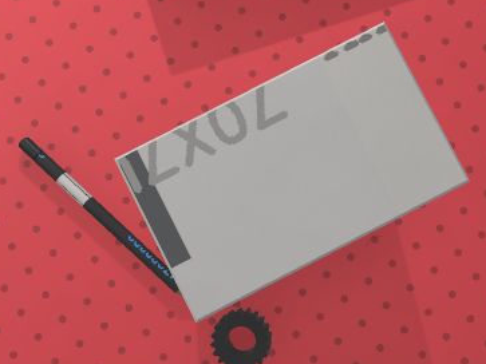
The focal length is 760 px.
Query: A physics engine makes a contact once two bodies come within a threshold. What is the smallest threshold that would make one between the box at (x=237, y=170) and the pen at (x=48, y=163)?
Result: 21 millimeters.
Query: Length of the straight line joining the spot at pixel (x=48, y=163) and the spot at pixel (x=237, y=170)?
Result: 203 millimeters.
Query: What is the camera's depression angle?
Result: 84°.
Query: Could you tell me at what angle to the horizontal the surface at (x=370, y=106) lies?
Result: 0°.
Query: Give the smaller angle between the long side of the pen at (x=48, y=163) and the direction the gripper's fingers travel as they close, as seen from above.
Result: 42°.
